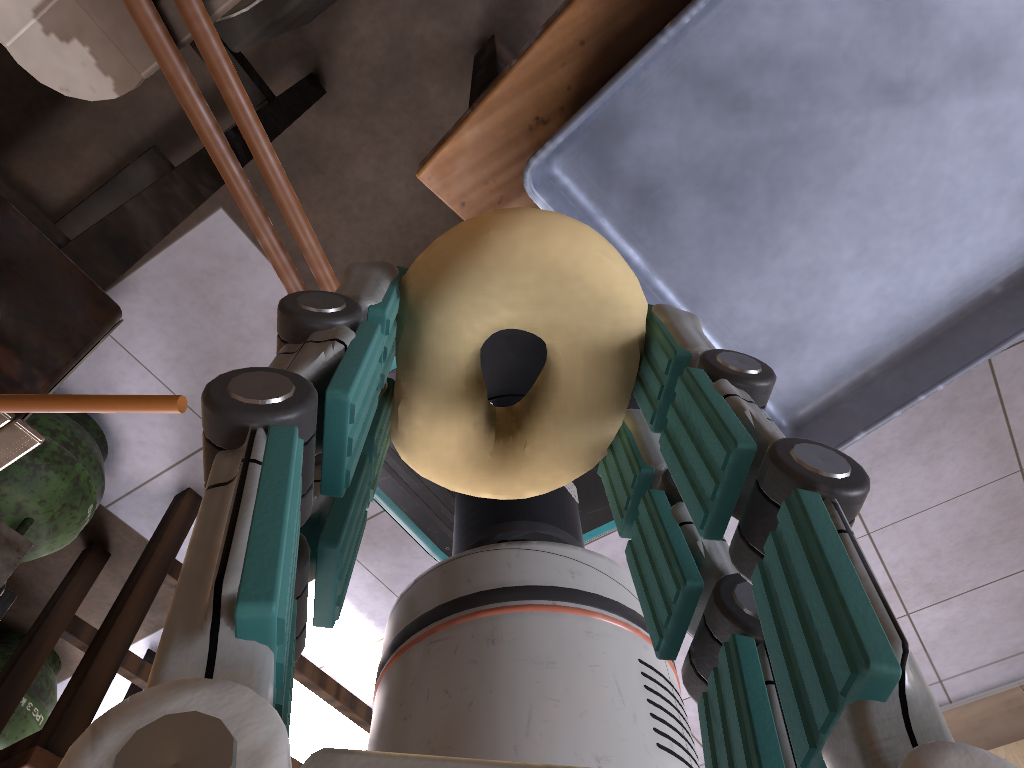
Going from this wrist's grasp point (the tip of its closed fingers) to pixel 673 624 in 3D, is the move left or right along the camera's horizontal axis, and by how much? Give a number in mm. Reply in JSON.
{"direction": "right", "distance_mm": 28}

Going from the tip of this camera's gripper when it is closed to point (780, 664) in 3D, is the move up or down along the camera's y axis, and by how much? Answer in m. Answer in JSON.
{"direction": "down", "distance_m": 0.028}

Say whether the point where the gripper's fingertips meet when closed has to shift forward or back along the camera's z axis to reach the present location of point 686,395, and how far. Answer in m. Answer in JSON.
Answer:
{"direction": "back", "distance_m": 0.025}

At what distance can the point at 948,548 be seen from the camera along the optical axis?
1.43 meters

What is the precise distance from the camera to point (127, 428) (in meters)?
1.20

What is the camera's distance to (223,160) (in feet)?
0.71

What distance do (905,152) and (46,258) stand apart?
1.610 ft

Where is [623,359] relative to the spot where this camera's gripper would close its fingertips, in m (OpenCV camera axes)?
(0.024, -0.012, -0.003)

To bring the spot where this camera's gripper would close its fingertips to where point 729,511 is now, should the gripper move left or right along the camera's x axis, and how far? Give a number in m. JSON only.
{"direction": "right", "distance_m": 0.035}

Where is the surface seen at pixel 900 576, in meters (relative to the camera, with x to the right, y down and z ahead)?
(0.833, 0.413, 1.466)

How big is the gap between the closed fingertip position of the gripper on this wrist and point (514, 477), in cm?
2.3

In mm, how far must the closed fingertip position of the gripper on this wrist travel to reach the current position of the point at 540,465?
21

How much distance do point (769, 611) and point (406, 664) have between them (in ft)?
1.80

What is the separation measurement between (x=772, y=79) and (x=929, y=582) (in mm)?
1449

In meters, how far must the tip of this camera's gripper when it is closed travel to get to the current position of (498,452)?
0.02

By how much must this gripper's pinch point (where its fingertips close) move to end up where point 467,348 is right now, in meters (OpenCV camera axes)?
(-0.010, -0.015, -0.004)

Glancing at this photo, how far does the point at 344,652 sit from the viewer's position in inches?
60.67

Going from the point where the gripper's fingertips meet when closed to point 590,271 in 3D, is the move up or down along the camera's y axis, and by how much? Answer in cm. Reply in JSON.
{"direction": "up", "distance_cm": 2.9}

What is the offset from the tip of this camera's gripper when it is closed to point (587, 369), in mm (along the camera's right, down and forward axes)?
(16, -10, -2)

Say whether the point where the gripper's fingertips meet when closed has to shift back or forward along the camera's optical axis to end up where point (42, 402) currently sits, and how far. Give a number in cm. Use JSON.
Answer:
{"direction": "forward", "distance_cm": 10.6}
